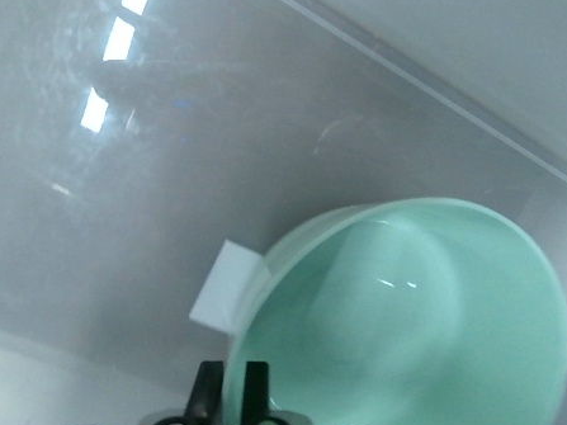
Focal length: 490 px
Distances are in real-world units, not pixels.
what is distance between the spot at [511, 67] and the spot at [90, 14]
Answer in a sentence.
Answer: distance from the spot at [511, 67] to the spot at [90, 14] is roughly 6 inches
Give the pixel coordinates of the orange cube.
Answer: This photo doesn't show any orange cube.
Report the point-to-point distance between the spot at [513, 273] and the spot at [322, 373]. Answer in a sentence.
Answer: The spot at [513, 273] and the spot at [322, 373] sit about 3 inches from each other.
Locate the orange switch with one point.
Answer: I don't see any orange switch in this image.
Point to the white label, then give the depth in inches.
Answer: [223, 286], 8 inches
